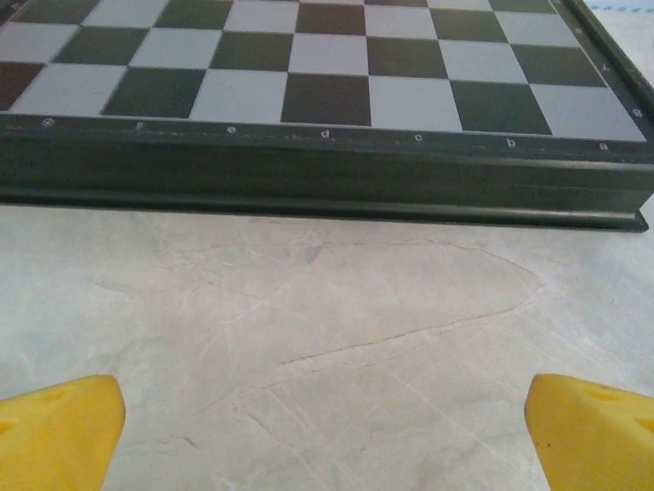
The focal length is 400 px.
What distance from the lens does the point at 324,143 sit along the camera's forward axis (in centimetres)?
16.9

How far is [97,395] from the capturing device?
0.281 feet

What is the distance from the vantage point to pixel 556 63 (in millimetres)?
209

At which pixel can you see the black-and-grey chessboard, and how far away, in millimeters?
(327, 61), 204 millimeters

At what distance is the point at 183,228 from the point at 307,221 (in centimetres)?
5.9

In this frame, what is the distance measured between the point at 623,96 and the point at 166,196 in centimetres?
22.6

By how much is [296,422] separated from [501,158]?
13.2 centimetres

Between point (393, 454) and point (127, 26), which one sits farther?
point (127, 26)

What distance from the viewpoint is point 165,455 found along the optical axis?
0.432 feet

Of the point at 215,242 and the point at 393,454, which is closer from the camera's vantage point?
the point at 393,454

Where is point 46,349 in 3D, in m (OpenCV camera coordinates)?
(-0.105, 0.039, 0.152)

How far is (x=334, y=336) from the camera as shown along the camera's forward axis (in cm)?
15.9

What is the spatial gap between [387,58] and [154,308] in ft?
0.545

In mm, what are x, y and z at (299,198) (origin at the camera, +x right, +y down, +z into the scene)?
(-10, -23, 189)

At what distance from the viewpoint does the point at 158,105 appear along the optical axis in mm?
179

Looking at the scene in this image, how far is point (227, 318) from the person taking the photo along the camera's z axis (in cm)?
16.2

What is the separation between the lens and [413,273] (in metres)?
0.177

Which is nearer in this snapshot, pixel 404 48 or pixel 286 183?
pixel 286 183
